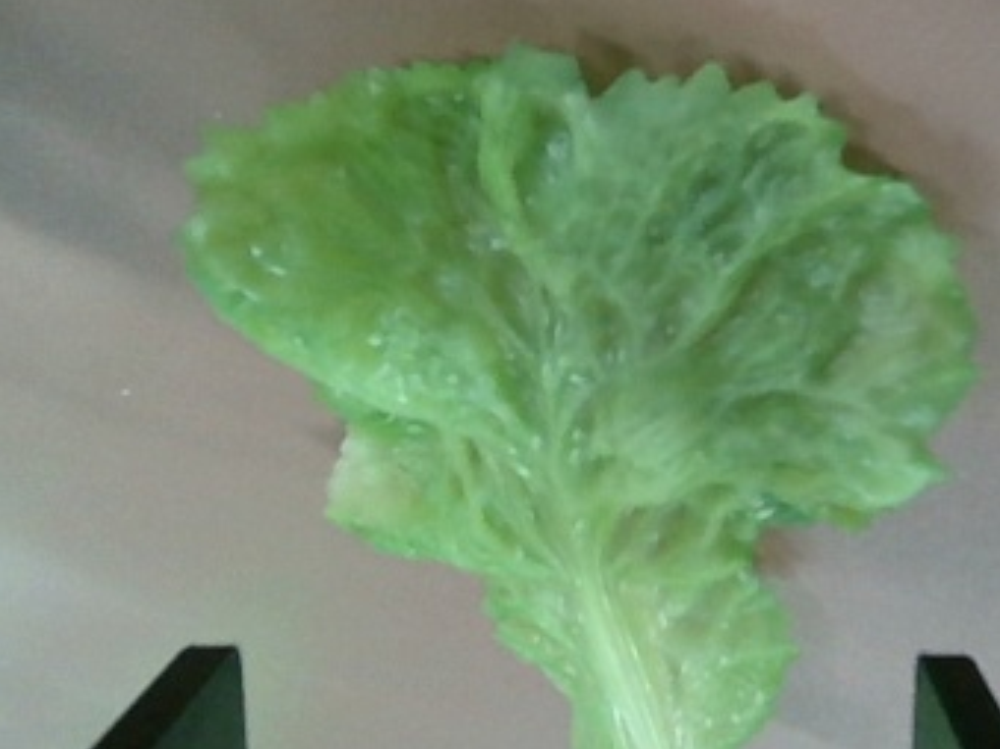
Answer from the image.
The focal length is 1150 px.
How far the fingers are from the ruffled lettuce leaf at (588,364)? ~0.047 m.
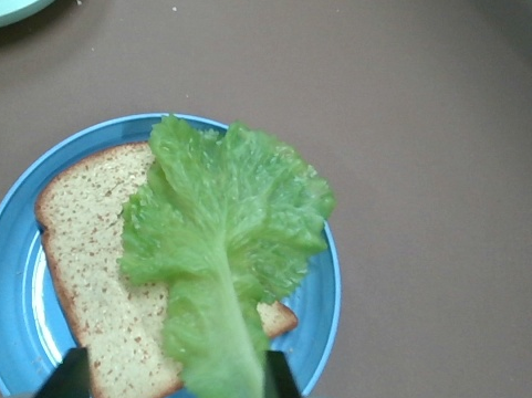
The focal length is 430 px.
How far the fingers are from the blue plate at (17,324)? ~0.108 m.
